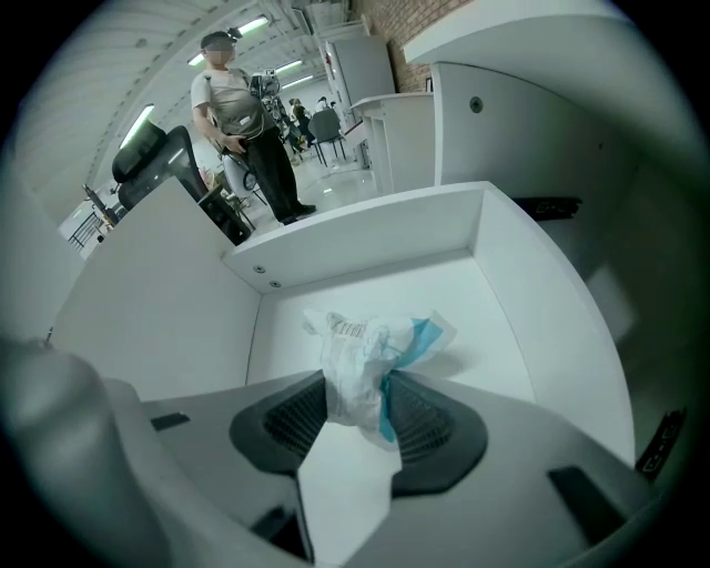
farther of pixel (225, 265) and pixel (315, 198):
pixel (315, 198)
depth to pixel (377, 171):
132.1 cm
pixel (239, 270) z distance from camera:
18.2 cm
